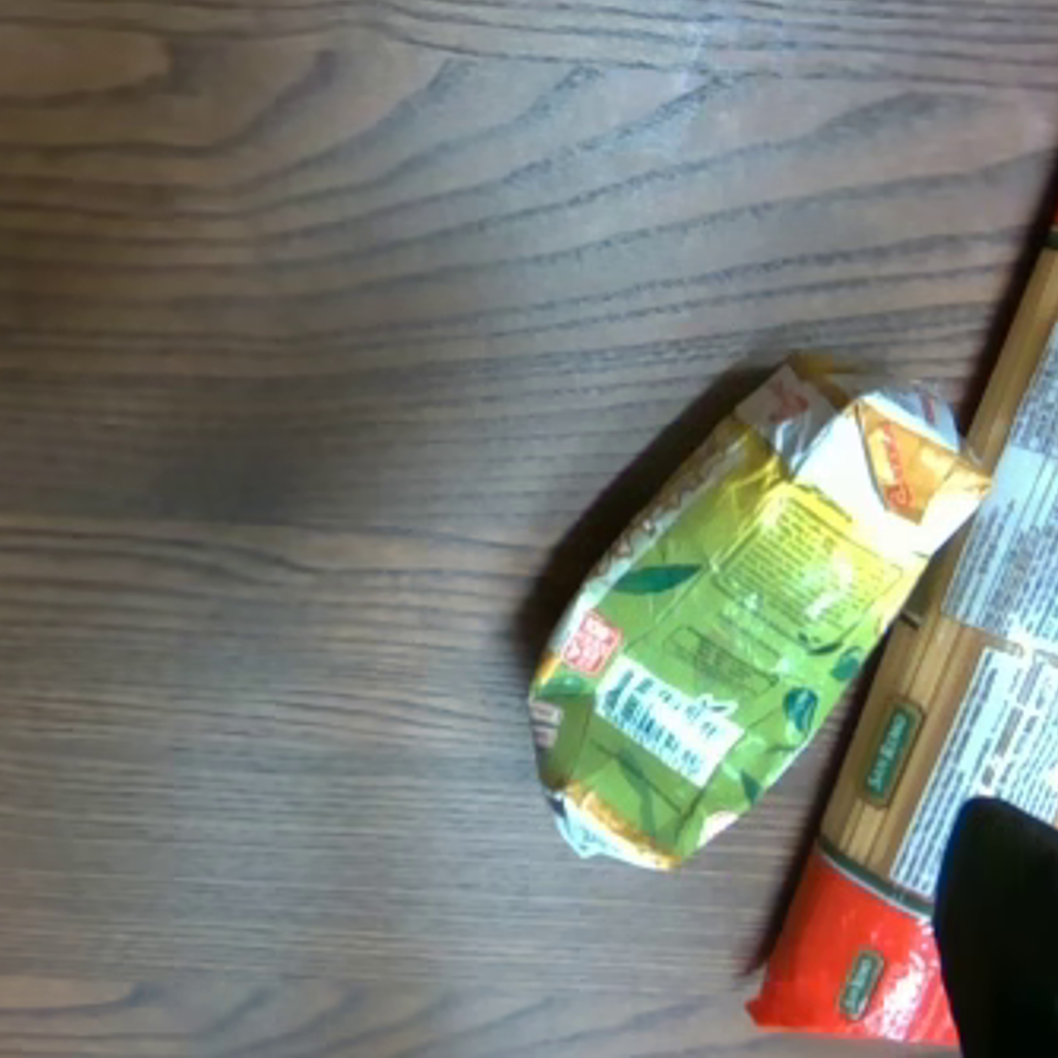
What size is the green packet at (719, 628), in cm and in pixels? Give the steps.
Physical size ~ 14.0 cm
Endpoints: (567, 839), (899, 383)
Apparent size = sqrt((899 - 567)**2 + (839 - 383)**2) = 564 px
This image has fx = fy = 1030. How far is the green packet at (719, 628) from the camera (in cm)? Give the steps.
Depth = focal length * physical size / apparent size = 1030 * 14.0 / 564 = 25.6 cm
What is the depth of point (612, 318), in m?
0.267
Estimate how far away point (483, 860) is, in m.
0.323
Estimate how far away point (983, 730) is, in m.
0.270
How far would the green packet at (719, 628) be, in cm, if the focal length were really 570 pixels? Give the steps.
Depth = focal length * physical size / apparent size = 570 * 14.0 / 564 = 14.1 cm
